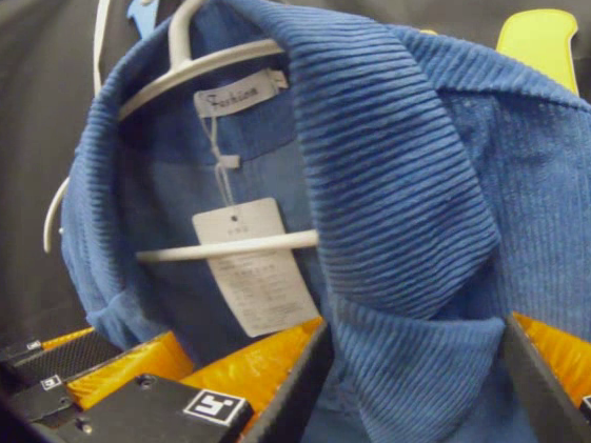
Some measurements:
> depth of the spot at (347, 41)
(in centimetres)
8.6 cm
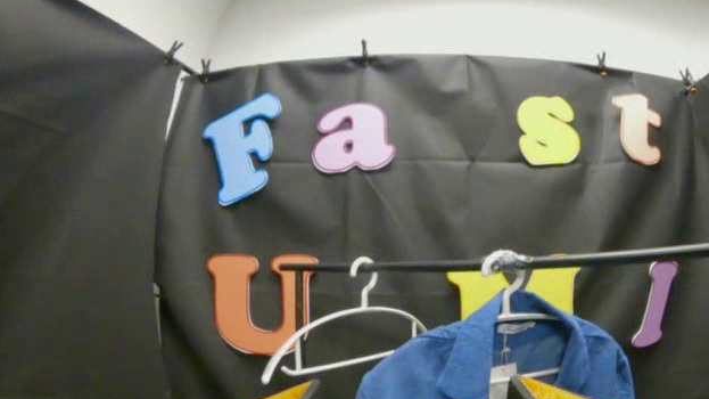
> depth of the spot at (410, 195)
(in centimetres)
90.3 cm
